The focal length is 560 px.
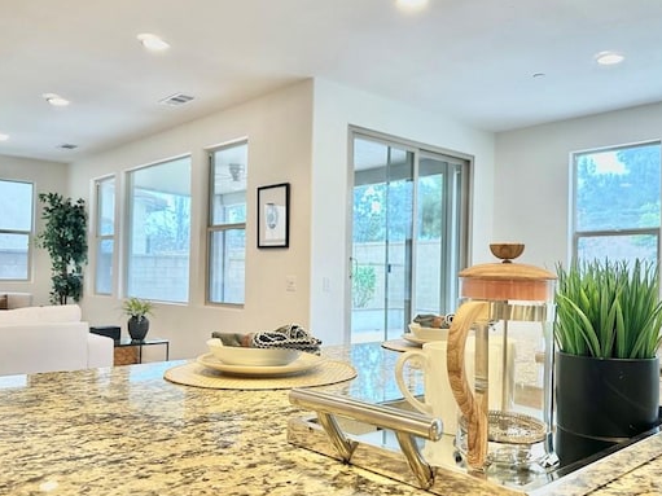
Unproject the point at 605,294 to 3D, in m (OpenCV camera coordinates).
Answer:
(0.40, 0.07, 0.80)

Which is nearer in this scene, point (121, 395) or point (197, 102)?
point (121, 395)

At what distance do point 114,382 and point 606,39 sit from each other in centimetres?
351

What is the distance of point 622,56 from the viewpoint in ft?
12.1

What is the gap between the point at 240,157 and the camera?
532 centimetres

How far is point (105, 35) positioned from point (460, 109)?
293 centimetres

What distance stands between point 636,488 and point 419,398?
400 millimetres

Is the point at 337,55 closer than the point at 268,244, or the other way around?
the point at 337,55

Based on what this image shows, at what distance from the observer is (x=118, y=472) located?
0.63 meters

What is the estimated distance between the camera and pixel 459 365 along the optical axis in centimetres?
54

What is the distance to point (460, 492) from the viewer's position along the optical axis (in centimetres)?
54

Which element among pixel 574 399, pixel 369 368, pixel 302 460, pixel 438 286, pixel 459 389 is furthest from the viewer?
pixel 438 286

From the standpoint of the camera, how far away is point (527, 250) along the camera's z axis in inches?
217

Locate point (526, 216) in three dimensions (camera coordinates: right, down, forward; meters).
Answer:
(1.97, -0.31, 5.55)

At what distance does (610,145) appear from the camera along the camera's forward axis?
494cm

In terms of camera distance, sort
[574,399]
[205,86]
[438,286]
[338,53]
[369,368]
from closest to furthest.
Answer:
[574,399] < [369,368] < [338,53] < [205,86] < [438,286]

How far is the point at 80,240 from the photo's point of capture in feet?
24.9

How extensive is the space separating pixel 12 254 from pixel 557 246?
7.07 meters

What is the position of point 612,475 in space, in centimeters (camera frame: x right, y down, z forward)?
(32, 26, 61)

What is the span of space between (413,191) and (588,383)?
4.40 m

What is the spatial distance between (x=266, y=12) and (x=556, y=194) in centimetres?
339

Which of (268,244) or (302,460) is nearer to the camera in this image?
(302,460)

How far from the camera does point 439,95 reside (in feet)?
15.1
